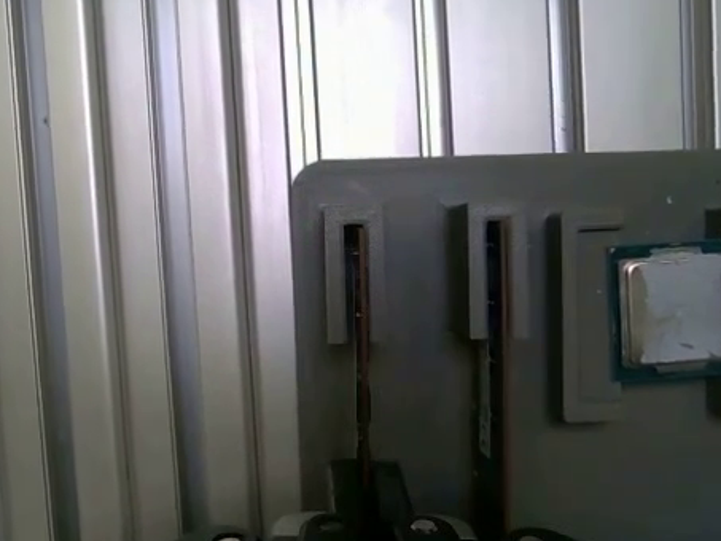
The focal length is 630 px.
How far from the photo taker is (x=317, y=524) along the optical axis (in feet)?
0.38

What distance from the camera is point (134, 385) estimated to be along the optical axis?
0.18 metres

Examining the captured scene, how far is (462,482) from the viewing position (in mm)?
181

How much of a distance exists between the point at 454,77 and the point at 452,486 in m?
0.12

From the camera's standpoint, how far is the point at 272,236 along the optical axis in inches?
7.24

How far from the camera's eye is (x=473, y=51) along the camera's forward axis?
0.19m

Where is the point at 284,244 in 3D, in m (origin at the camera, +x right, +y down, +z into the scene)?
(-0.023, -0.008, 0.184)

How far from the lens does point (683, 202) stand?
0.601ft

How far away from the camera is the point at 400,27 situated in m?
0.19

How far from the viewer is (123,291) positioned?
0.599 feet

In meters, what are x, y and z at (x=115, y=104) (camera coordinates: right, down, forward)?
(-0.072, -0.049, 0.182)

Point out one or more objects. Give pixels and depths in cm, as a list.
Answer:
- grey holder plate [635, 502]: 18.6 cm
- ram [358, 328]: 17.4 cm
- square silver processor [678, 307]: 17.3 cm

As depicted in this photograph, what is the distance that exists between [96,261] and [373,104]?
0.308 feet

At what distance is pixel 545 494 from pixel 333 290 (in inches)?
3.37
